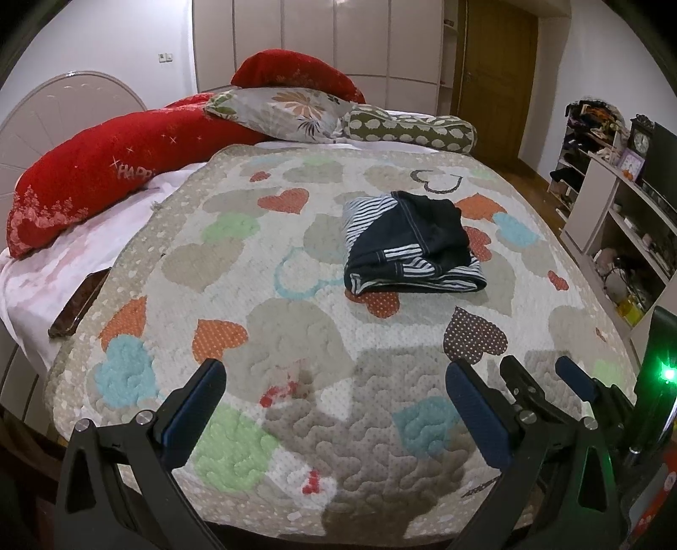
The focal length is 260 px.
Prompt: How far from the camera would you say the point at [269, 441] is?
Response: 0.179 m.

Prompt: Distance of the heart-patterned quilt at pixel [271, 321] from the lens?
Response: 0.257 m.

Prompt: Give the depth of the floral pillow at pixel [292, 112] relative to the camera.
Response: 0.638 m.

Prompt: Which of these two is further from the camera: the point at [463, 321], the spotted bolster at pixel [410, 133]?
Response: The spotted bolster at pixel [410, 133].

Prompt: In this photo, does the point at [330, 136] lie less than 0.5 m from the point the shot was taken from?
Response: No.

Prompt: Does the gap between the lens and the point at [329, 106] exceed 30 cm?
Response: Yes.

